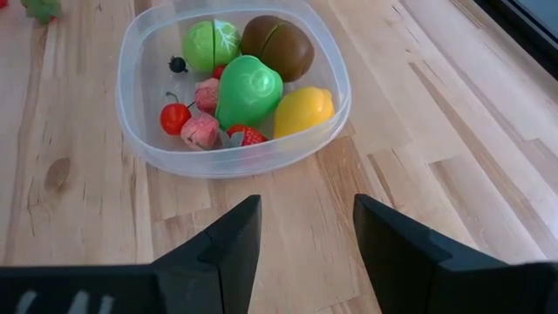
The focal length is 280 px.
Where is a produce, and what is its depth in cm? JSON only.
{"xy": [305, 108], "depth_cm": 21.3}
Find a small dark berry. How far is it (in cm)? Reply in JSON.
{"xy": [177, 64], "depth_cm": 26.4}
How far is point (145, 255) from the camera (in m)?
0.191
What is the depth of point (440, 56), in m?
0.306
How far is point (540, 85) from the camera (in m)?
0.291
